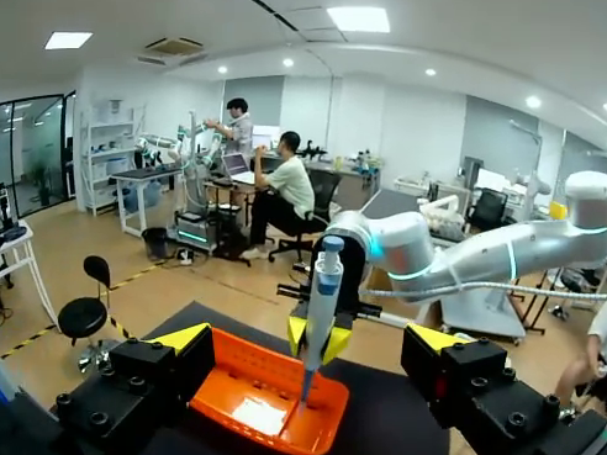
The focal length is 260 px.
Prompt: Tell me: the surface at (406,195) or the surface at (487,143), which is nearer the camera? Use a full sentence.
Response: The nearer to the camera, of the surface at (406,195) and the surface at (487,143), is the surface at (406,195).

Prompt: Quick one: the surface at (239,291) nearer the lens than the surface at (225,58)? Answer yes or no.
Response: Yes.

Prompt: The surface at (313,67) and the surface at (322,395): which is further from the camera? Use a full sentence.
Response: Between the surface at (313,67) and the surface at (322,395), the greater distance from the camera belongs to the surface at (313,67).

